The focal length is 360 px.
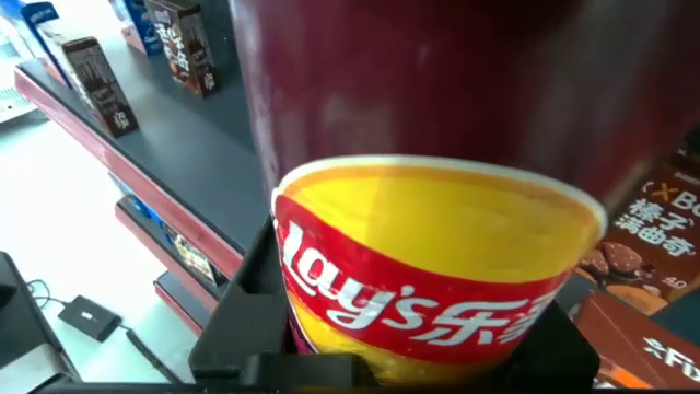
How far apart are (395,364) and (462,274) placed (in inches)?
0.96

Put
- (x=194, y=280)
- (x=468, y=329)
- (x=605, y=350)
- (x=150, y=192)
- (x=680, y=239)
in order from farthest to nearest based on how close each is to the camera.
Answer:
1. (x=194, y=280)
2. (x=150, y=192)
3. (x=680, y=239)
4. (x=605, y=350)
5. (x=468, y=329)

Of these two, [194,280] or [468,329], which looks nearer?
[468,329]

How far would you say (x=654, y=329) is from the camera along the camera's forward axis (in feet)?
0.56

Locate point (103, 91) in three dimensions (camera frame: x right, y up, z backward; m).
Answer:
(-0.326, 0.142, -0.475)

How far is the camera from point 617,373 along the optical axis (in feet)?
0.54

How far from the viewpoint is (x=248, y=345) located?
70mm

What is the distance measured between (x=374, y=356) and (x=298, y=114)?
0.04 metres

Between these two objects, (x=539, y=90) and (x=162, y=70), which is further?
(x=162, y=70)

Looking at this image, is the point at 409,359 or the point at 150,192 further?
the point at 150,192

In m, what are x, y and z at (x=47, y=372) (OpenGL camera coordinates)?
(-0.367, -0.213, -0.438)

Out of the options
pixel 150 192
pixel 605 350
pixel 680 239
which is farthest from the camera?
pixel 150 192

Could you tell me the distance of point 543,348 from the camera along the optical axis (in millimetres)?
74

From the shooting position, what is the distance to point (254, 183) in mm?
493

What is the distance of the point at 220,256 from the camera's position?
1.463ft

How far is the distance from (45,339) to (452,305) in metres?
0.62

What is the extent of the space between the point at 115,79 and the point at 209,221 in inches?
9.33

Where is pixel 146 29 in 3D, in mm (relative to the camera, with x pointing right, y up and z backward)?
(-343, 287, -604)

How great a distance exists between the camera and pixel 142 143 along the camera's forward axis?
1.717 ft

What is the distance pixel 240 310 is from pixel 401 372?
3.5 centimetres

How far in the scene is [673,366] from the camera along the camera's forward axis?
161mm

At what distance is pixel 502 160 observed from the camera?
4.1 cm

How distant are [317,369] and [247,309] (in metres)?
0.02
